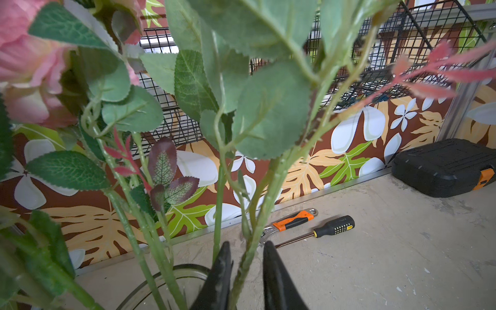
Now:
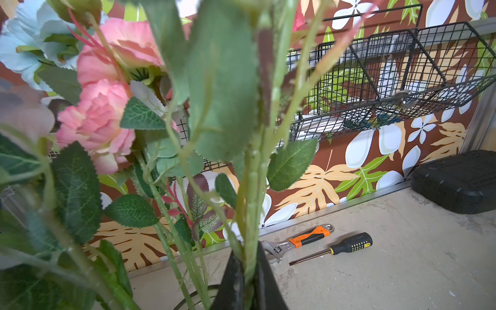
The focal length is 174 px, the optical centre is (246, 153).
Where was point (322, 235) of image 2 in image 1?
[306, 219]
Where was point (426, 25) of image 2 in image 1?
[415, 5]
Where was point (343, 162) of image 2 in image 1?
[329, 147]
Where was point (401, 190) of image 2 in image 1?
[382, 176]
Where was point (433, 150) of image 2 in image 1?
[412, 139]
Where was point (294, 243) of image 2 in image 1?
[278, 227]
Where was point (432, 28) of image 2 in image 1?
[421, 7]
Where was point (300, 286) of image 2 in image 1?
hidden
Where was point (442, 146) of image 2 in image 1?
[421, 134]
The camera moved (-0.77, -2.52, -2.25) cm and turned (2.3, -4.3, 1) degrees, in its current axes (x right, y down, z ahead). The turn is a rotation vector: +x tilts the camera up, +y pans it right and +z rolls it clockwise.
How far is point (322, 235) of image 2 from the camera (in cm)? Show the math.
Same point in image 1: (306, 219)
Lens distortion: small
Without the rotation = (306, 219) rotated by (-2.3, 4.3, -1) degrees = (323, 228)
Shift in y = 228 - 235 = -7 px, too small to triangulate
Estimated depth ≈ 42.6 cm
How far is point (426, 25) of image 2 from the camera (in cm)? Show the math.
Same point in image 1: (415, 5)
Lens distortion: small, but non-square pixels can throw off triangulation
Estimated depth ≈ 38.6 cm
